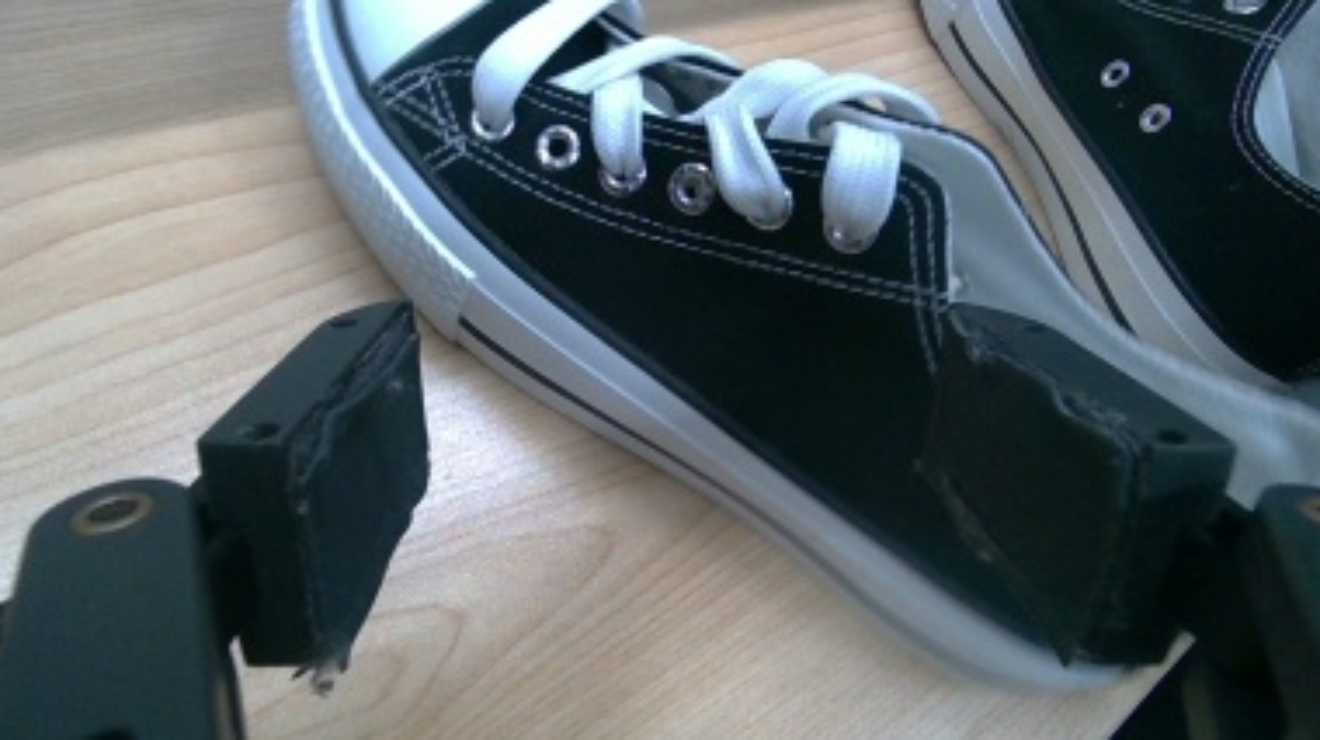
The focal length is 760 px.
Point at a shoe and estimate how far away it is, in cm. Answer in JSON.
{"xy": [699, 241], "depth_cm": 15.0}
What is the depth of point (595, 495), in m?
0.173
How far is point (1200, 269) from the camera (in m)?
0.217
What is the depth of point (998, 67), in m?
0.277
